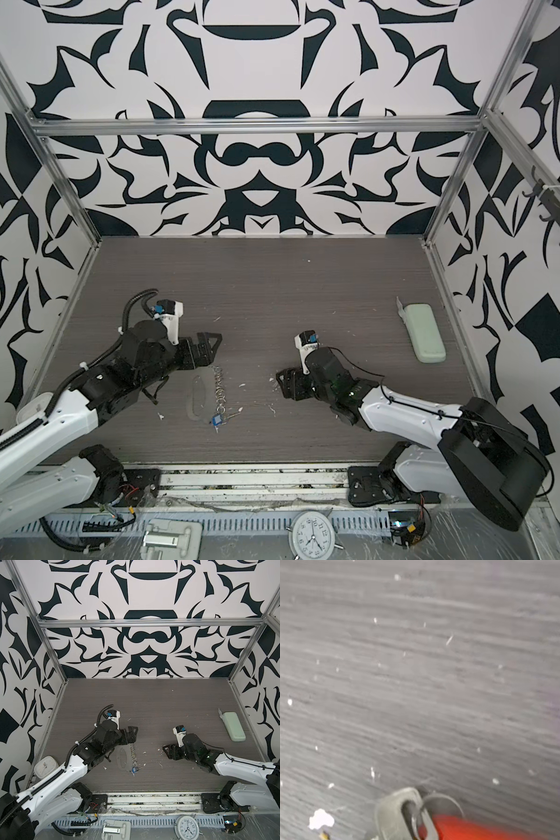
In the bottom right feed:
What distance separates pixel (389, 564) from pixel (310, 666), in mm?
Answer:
54 millimetres.
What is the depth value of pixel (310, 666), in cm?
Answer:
16.9 centimetres.
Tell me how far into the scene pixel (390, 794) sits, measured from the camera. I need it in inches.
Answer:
5.7 inches.
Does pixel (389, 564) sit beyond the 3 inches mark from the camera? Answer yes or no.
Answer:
Yes.
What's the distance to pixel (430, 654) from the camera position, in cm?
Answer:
15.4 centimetres.
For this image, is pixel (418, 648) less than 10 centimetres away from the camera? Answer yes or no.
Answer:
No.
